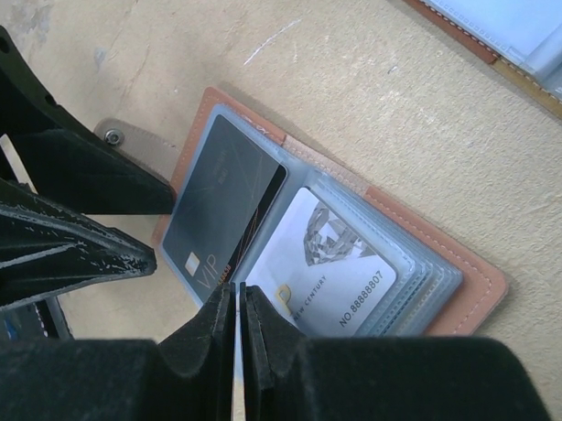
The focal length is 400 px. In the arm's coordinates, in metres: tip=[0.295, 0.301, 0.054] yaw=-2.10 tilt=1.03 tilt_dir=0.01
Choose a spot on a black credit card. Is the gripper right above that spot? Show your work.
Black credit card: at (237, 176)
Going straight down, the gripper lands at: (275, 270)
Gap right in the picture ≈ -0.026 m
Gap up in the picture ≈ 0.040 m
Picture right, in the arm's axes = (cos(yaw), sin(yaw)) = (cos(-2.10), sin(-2.10)) = (-0.505, -0.863)
Picture up, in the arm's axes = (-sin(yaw), cos(yaw)) = (0.863, -0.505)
Move = gap right × picture right + gap up × picture up = -0.026 × (-0.505, -0.863) + 0.040 × (0.863, -0.505) = (0.048, 0.002) m
Goal = tip + move = (0.295, 0.301) + (0.048, 0.002) = (0.343, 0.303) m
Distance to move = √(0.048² + 0.002²) = 0.048 m
Lined up (within 0.02 m)? 0.048 ≥ 0.02, so no
